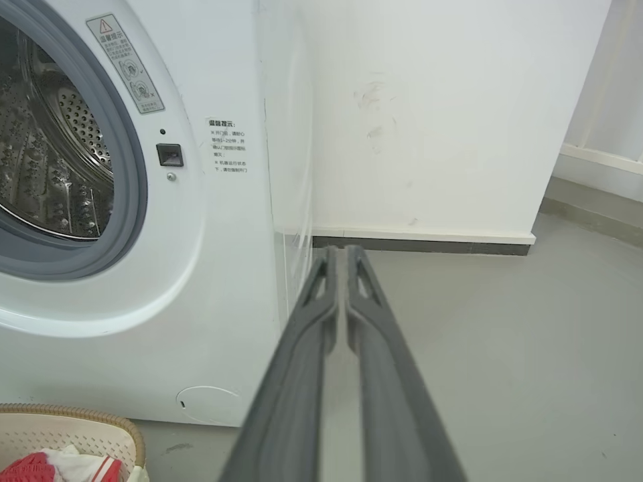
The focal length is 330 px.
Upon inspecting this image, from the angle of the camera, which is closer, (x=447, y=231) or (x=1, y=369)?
(x=1, y=369)

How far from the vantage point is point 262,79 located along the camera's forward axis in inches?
10.96

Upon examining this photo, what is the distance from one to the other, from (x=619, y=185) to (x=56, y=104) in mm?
1857

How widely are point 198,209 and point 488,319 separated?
74.3 cm

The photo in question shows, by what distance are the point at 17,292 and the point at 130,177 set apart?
0.28m

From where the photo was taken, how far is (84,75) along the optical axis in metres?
0.30

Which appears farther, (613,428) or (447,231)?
(447,231)

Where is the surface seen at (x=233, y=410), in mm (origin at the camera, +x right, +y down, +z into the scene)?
(-141, 272, 533)

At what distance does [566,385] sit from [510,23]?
2.677ft

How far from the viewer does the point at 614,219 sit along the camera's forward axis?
3.625ft

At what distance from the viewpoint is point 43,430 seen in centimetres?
47.1

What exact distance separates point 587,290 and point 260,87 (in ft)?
3.40

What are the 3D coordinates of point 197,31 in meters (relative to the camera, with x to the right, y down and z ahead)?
(-0.097, -0.164, 0.258)

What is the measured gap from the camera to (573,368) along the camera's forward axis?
66.8 centimetres

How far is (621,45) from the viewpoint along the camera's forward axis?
109.6 cm

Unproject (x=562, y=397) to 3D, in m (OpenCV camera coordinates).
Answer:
(0.474, 0.308, 0.614)

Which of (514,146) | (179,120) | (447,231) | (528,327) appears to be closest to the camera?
(179,120)

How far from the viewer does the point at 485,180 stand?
0.93 metres

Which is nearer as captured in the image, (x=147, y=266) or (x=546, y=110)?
(x=147, y=266)

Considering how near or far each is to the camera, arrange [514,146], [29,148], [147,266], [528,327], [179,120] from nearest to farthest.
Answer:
[179,120] → [147,266] → [29,148] → [528,327] → [514,146]

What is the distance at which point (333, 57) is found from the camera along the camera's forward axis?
81.6 centimetres

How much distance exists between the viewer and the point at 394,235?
103.0cm

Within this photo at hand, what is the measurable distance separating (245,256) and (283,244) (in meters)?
0.06
